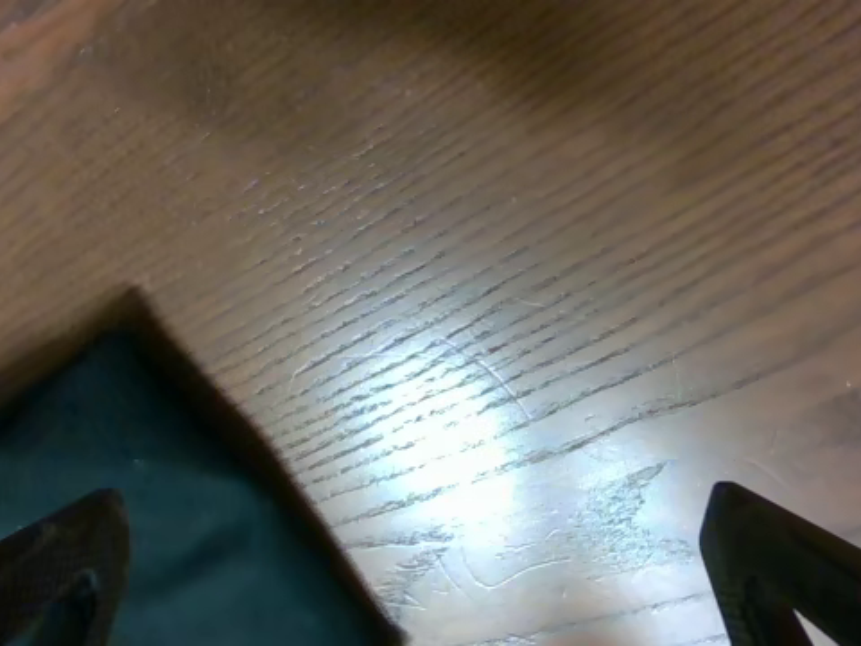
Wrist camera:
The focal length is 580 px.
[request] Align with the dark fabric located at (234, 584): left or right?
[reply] Left, that's it.
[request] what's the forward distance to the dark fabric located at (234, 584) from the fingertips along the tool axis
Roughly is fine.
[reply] 0.08 meters from the fingertips.
